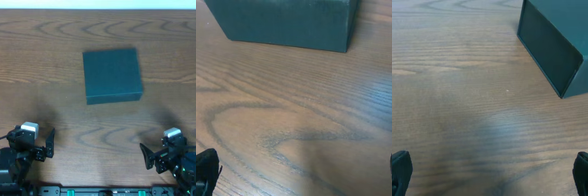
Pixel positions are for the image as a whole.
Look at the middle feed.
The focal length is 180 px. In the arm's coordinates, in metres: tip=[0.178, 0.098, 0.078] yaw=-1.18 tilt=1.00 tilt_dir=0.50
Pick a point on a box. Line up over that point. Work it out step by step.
Box: at (287, 23)
Spot straight below the gripper: (317, 183)
Offset right in the picture: about -0.027 m
Offset up in the picture: about 0.191 m
Picture right, in the arm's axes = (cos(yaw), sin(yaw)) = (cos(-1.18), sin(-1.18)) = (0.381, -0.925)
Picture up, in the arm's axes = (-sin(yaw), cos(yaw)) = (0.925, 0.381)
Move = offset right * picture right + offset up * picture up = -0.027 * (0.381, -0.925) + 0.191 * (0.925, 0.381) = (0.166, 0.098) m
New position = tip + move = (0.178, 0.098) + (0.166, 0.098) = (0.344, 0.196) m
Length of the move = sqrt(0.166^2 + 0.098^2) = 0.193 m
Lined up to begin with (within 0.02 m)? 0.193 >= 0.02, so no
